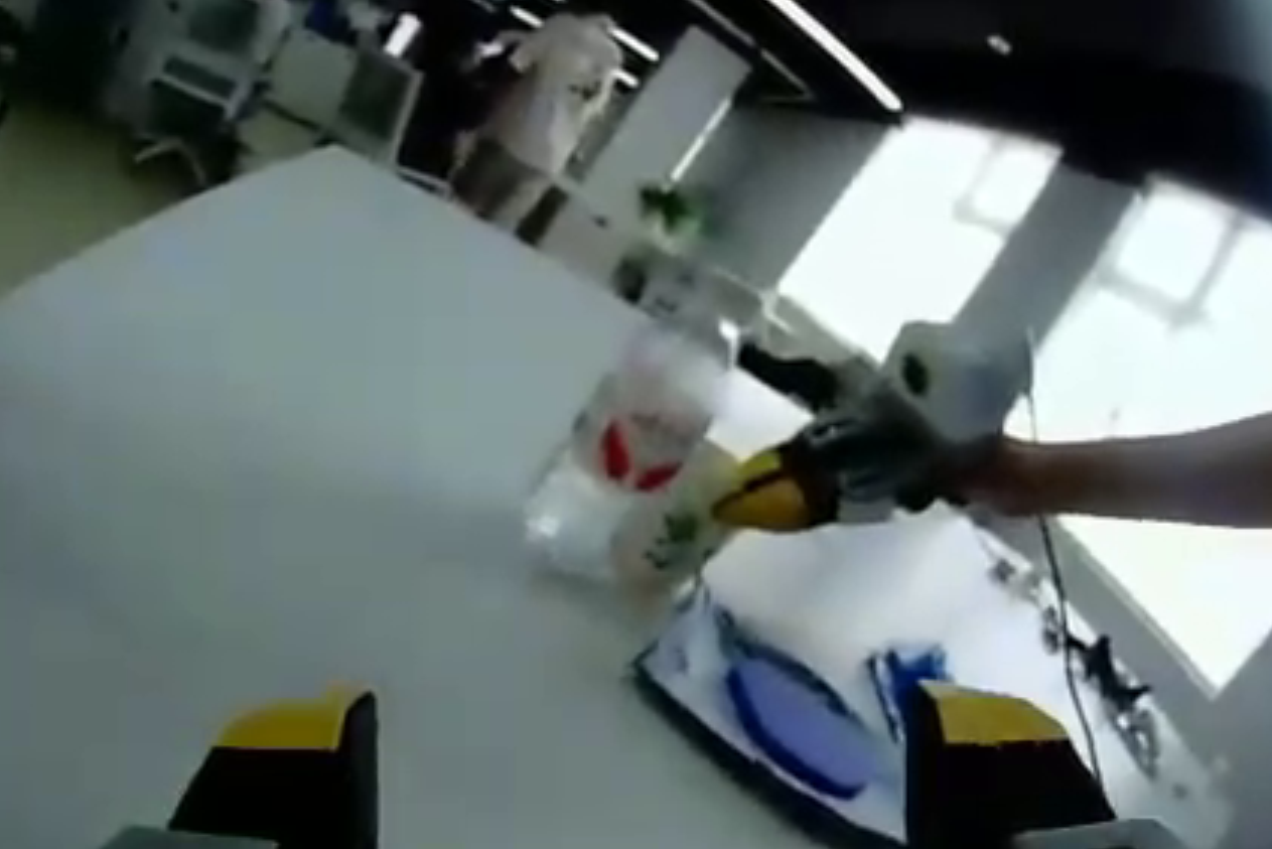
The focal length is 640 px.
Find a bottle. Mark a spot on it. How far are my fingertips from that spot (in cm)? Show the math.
Where the fingertips would meet: at (611, 672), depth ≈ 12.4 cm
Bottle: at (645, 415), depth ≈ 30.1 cm
Forward = object depth − fingertip depth = 30.1 − 12.4 = 17.7 cm
Right of the fingertips ≈ 1.3 cm
Down from the fingertips ≈ -5.5 cm
Distance = √(forward² + right² + down²) = √(17.7² + 1.3² + (-5.5)²) = 18.6 cm
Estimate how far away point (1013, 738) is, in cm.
7.8
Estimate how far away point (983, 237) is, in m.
3.218
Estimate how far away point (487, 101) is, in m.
2.422
